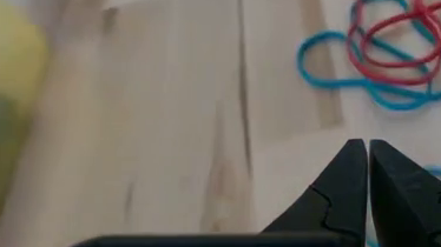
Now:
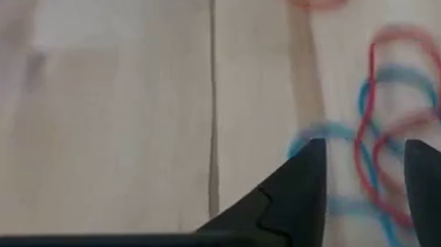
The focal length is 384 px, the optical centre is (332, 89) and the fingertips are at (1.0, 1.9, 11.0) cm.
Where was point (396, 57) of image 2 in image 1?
out of view
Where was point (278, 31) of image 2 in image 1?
out of view
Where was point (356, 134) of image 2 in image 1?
[347, 36]
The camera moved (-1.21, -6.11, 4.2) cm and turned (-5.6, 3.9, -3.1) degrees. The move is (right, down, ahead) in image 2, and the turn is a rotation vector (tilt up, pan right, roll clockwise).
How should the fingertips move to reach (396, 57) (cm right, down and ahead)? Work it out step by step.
Match in image 1: out of view, so can't triangulate
Estimated depth ≈ 15.8 cm
Right of the camera = (x - centre x) * depth / focal length = (396 - 332) * 15.8 / 384 = 2.6 cm
Down from the camera = (y - centre y) * depth / focal length = (57 - 89) * 15.8 / 384 = -1.3 cm
Offset = (right, down, depth) - fingertips = (2.6, -1.3, 15.8) - (1.0, 1.9, 11.0) = (1.6, -3.2, 4.8) cm
Between the fingers? no
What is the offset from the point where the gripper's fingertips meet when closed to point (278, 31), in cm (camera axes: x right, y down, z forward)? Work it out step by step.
Match in image 1: out of view, so can't triangulate
Estimated depth ≈ 16.8 cm
Right of the camera = (x - centre x) * depth / focal length = (278 - 332) * 16.8 / 384 = -2.4 cm
Down from the camera = (y - centre y) * depth / focal length = (31 - 89) * 16.8 / 384 = -2.5 cm
Offset = (right, down, depth) - fingertips = (-2.4, -2.5, 16.8) - (1.0, 1.9, 11.0) = (-3.4, -4.4, 5.8) cm
Between the fingers? no
